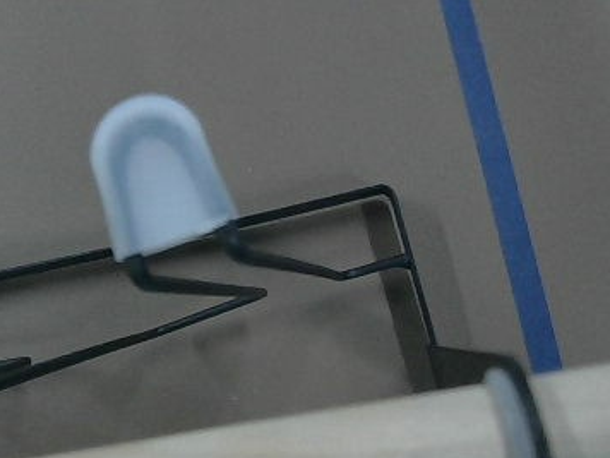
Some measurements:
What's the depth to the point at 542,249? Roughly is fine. 279mm
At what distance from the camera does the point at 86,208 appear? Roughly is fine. 295mm
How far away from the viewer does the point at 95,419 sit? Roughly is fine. 280mm
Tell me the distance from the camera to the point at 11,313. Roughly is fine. 290mm
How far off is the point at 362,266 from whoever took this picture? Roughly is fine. 275mm
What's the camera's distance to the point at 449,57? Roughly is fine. 292mm
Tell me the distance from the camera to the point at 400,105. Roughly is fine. 291mm
